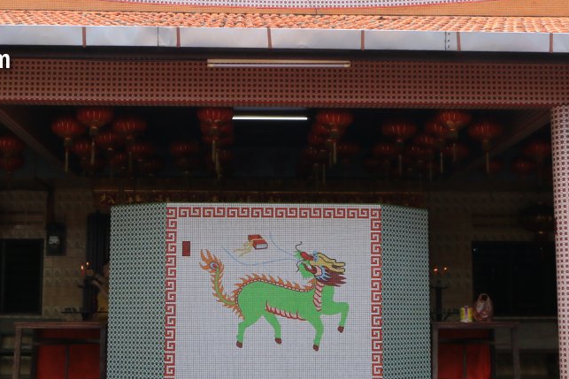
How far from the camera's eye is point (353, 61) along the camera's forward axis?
27.0 feet

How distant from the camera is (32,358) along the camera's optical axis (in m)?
10.1

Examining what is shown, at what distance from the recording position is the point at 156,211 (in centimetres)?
909

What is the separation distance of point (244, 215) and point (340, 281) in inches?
48.3

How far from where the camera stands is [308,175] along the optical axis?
42.2 ft

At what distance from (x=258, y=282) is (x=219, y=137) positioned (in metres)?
1.96

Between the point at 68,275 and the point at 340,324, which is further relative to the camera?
the point at 68,275

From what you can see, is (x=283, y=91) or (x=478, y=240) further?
(x=478, y=240)

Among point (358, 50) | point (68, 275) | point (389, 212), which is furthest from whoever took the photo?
point (68, 275)

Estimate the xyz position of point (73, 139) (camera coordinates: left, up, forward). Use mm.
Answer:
(2545, 609, 10285)

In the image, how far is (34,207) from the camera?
1295 centimetres

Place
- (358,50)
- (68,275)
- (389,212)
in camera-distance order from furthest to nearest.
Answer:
(68,275)
(389,212)
(358,50)

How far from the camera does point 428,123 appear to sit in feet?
31.5

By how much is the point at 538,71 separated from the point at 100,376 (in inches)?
217

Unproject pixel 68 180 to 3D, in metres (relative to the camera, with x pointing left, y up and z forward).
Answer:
(3.26, 0.13, 12.83)

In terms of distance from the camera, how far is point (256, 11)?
1055 cm

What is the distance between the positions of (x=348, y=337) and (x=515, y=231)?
5.36 m

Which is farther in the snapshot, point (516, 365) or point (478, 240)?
point (478, 240)

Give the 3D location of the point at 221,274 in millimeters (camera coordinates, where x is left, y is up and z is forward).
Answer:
(656, -886, 8910)

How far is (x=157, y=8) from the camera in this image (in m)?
10.5

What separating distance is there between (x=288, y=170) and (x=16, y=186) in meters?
4.13

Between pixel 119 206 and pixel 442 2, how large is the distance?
4.69 metres

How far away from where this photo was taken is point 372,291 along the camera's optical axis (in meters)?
9.04
